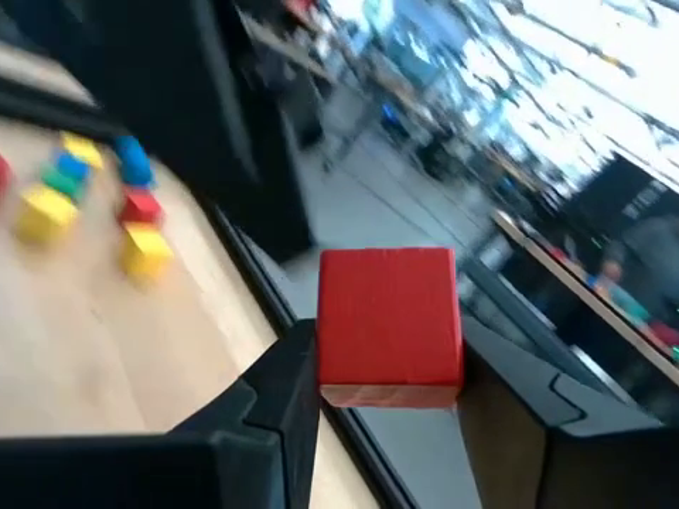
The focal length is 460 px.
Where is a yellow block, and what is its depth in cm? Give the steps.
Position in the image: (45, 218)
Opposite edges: (33, 242), (56, 190)
Span in the image = √((56 − 33)² + (242 − 190)²) = 57 px
Actual span ≈ 4.5 cm
Depth = focal length × actual span / span in the image = 460 × 4.5 / 57 = 36.3 cm
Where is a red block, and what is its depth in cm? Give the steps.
Position in the image: (389, 311)
Opposite edges: (318, 327), (459, 327)
Span in the image = 459 − 318 = 141 px
Actual span ≈ 2.7 cm
Depth = focal length × actual span / span in the image = 460 × 2.7 / 141 = 8.8 cm
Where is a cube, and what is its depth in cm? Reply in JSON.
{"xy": [140, 209], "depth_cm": 43.0}
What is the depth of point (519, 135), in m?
4.085
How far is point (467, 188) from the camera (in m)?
4.349
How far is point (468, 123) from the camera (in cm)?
431.0
